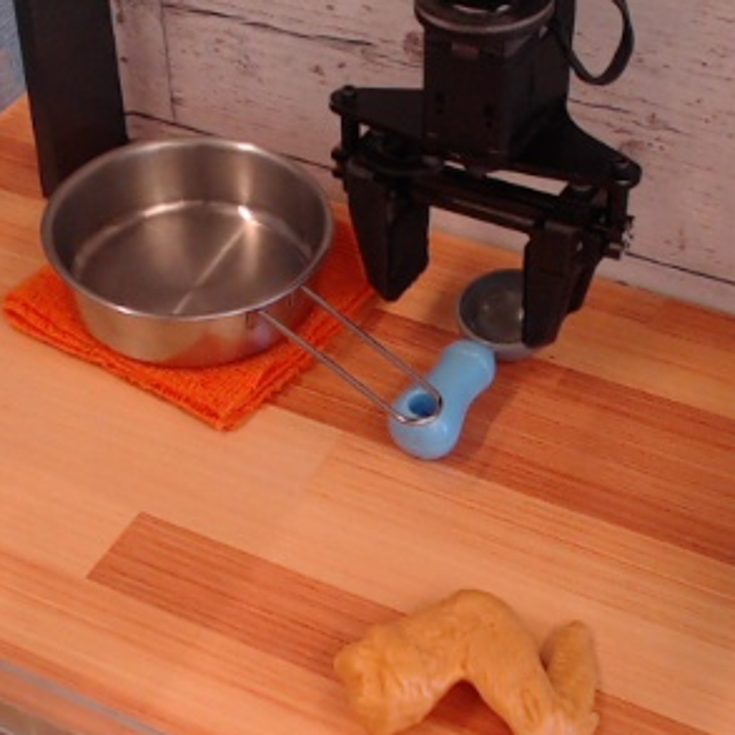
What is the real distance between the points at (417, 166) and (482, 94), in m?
0.048
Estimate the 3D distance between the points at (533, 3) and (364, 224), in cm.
9.5
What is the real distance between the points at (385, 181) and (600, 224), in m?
0.070
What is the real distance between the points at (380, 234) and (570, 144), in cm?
7.0
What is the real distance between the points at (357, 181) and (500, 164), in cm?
5.2
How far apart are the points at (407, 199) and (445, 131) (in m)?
0.045
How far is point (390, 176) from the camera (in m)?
0.484
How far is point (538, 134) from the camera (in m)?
0.467
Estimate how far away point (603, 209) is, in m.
0.459
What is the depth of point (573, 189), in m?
0.464
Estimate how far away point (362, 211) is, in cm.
49.3
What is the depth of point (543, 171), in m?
0.453
